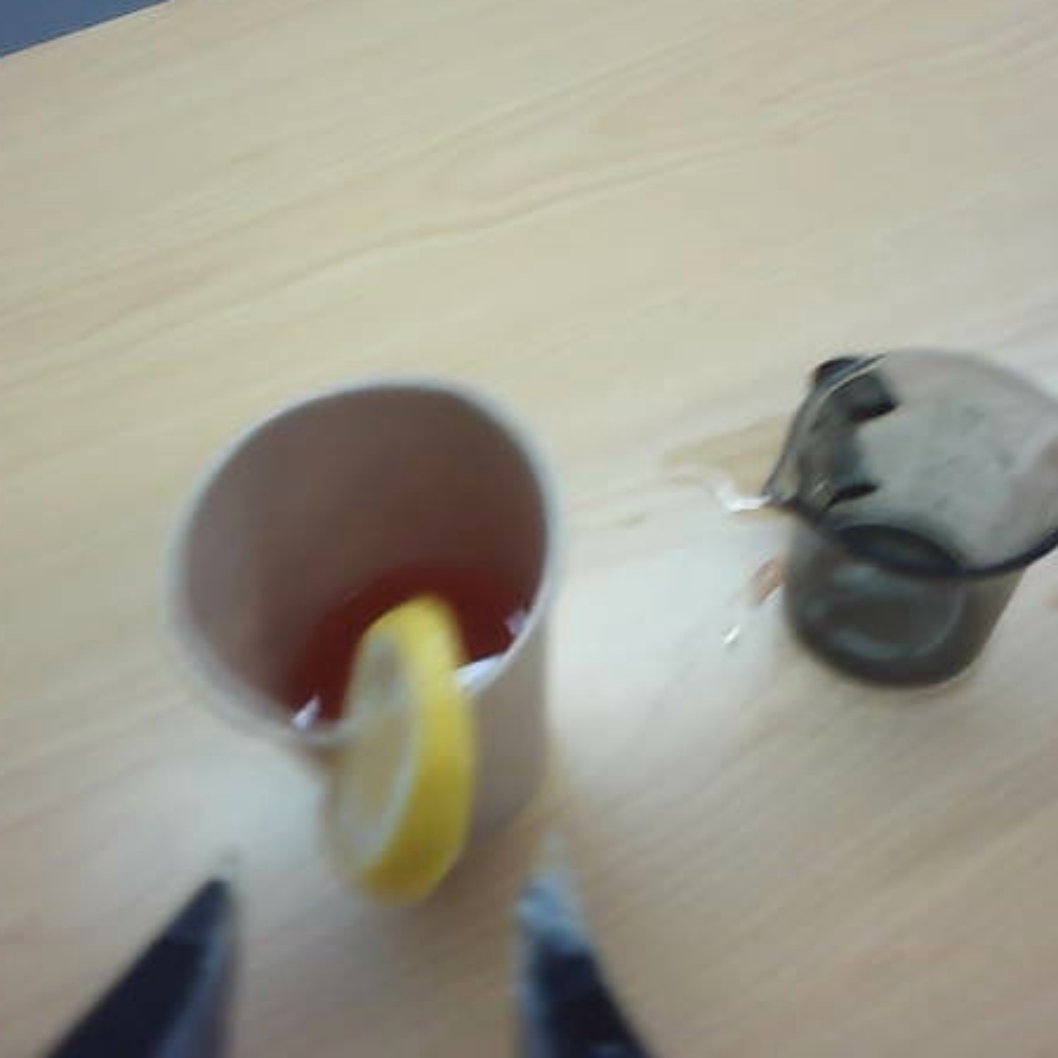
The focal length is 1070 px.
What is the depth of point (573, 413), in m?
0.324
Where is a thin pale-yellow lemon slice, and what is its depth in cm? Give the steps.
Pixel: (404, 748)
Edges: (394, 901), (408, 602)
Apparent size = √((408 − 394)² + (901 − 602)²) = 299 px
Physical size ≈ 4.5 cm
Depth = focal length × physical size / apparent size = 1070 × 4.5 / 299 = 16.1 cm
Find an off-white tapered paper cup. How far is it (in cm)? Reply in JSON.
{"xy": [375, 576], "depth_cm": 25.3}
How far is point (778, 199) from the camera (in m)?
0.365
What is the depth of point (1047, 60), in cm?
38.6
